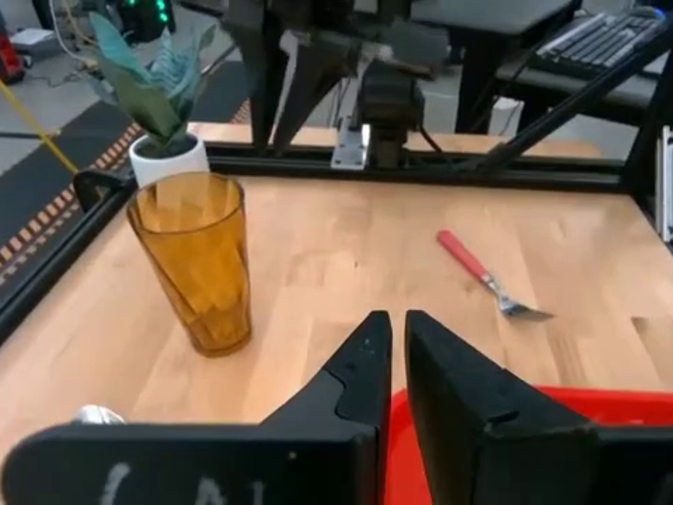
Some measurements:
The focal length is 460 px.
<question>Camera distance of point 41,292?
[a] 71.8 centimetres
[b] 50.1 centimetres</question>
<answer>b</answer>
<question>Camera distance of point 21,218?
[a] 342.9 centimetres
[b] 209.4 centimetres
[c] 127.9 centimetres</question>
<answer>b</answer>
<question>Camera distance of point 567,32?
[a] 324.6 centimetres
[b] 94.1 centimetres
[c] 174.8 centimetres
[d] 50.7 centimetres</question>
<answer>b</answer>
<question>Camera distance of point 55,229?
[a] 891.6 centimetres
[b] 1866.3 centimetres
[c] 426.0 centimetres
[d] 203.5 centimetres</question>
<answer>d</answer>
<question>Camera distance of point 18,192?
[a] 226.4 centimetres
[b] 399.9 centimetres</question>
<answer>a</answer>
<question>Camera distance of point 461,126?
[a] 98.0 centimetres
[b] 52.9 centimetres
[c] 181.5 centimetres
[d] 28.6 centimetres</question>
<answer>a</answer>
